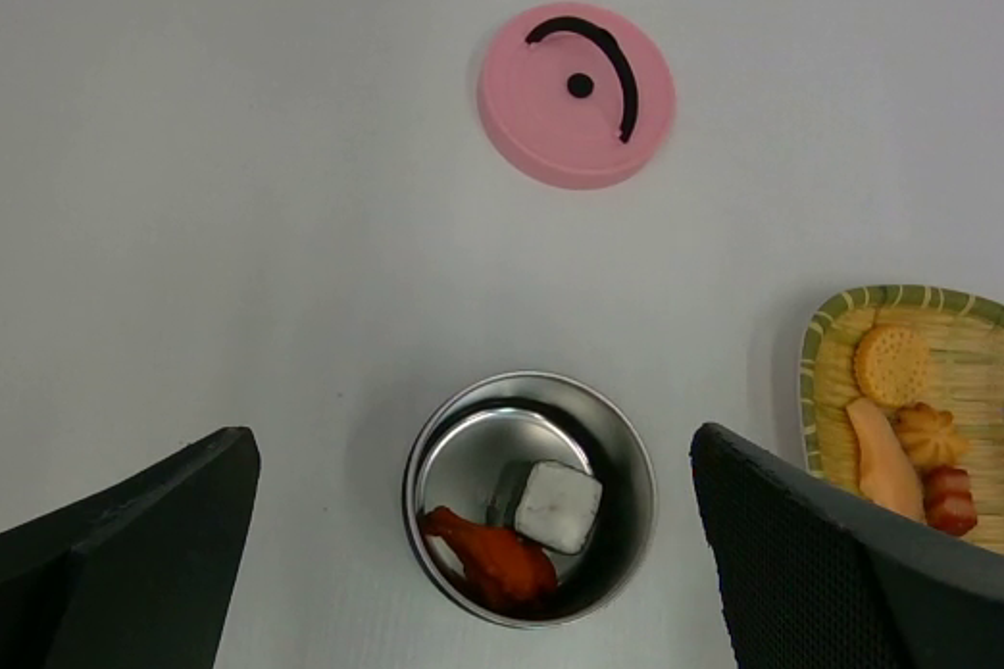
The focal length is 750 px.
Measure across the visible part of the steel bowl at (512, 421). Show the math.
Physical size ≈ 12.2 cm
Edges: (473, 387), (586, 614)
Apparent size = sqrt((586 - 473)^2 + (614 - 387)^2) = 254 px
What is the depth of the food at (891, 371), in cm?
43.5
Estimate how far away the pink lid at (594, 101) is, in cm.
46.4
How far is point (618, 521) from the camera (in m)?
0.38
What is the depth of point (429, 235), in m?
0.44
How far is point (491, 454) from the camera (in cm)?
40.1
